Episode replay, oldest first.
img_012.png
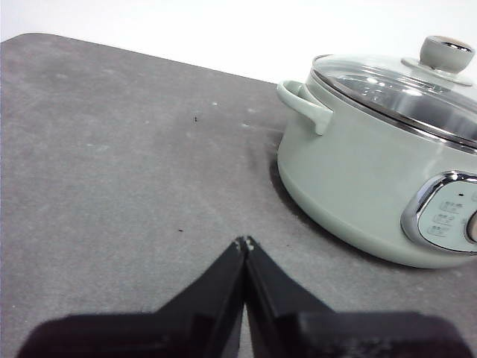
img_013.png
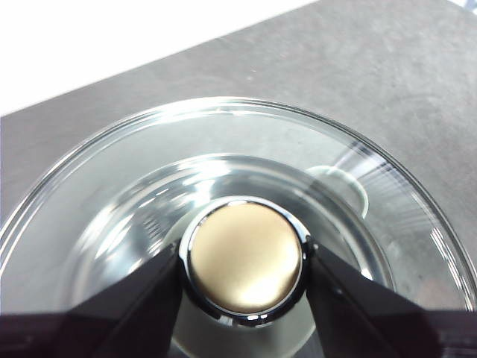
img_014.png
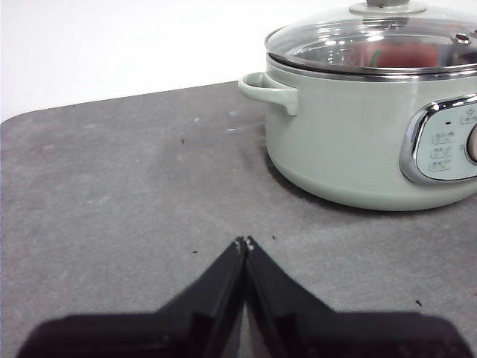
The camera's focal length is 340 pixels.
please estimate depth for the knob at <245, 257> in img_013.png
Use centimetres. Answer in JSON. {"estimate_cm": 10.6}
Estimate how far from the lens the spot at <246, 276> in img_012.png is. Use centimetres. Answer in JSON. {"estimate_cm": 11.0}
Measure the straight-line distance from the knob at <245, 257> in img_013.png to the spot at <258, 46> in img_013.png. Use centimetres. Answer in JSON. {"estimate_cm": 60.5}
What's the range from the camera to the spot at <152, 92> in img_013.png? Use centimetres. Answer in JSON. {"estimate_cm": 55.5}
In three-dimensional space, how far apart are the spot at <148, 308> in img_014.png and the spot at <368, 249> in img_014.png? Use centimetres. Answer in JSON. {"estimate_cm": 18.9}
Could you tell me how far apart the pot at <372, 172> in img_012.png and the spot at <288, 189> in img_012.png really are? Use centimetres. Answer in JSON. {"estimate_cm": 10.4}
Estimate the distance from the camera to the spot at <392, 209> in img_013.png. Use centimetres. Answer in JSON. {"estimate_cm": 21.1}
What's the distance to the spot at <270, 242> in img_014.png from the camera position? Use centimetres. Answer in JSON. {"estimate_cm": 31.6}
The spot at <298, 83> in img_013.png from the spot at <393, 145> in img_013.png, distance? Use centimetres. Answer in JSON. {"estimate_cm": 19.0}
